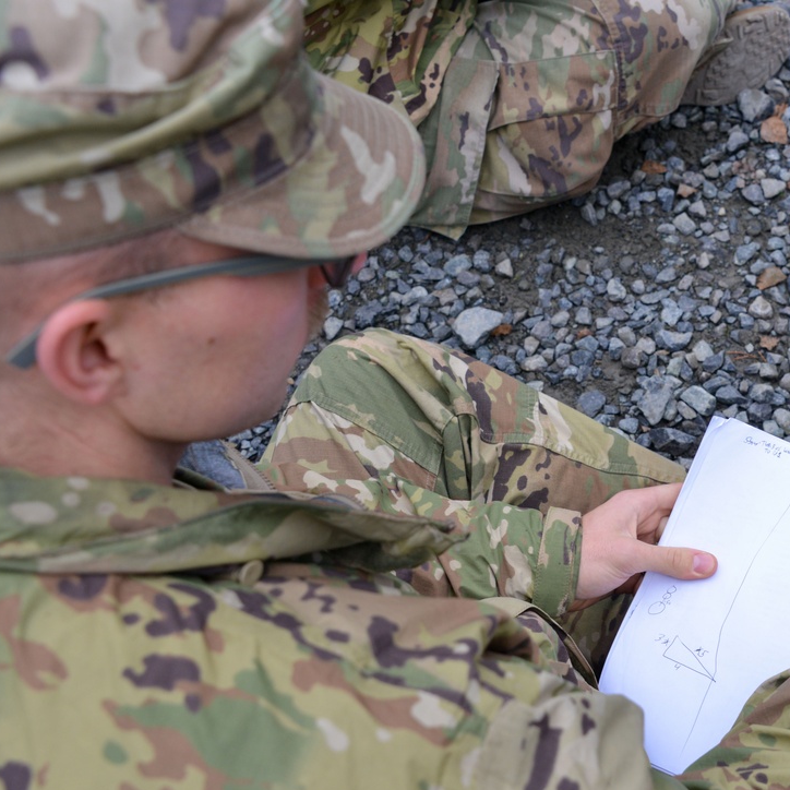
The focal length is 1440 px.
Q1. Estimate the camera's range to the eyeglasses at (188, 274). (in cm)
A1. 68 centimetres

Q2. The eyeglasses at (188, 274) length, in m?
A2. 0.17 metres

